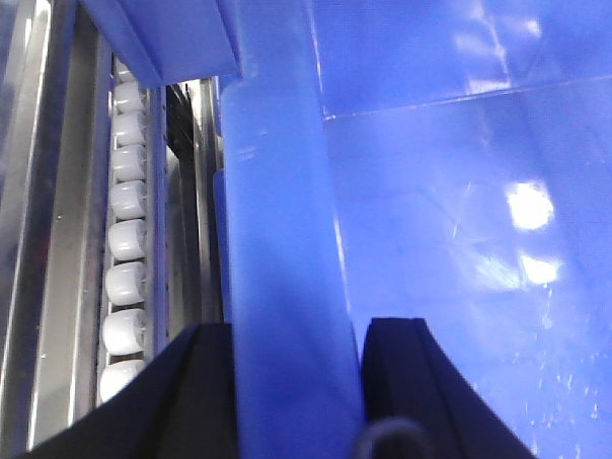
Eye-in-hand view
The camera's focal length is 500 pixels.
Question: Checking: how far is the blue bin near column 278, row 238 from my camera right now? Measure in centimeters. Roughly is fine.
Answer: I'd say 10 cm.

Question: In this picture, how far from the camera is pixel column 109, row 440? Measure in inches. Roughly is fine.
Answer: Somewhere near 3 in.

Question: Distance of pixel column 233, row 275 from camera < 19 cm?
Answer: Yes

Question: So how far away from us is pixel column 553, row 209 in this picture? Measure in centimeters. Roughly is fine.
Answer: Maybe 28 cm.

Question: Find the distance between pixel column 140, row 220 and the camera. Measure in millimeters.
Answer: 417 mm.

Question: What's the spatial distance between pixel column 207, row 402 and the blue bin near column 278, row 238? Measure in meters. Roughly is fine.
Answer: Roughly 0.03 m in a straight line.

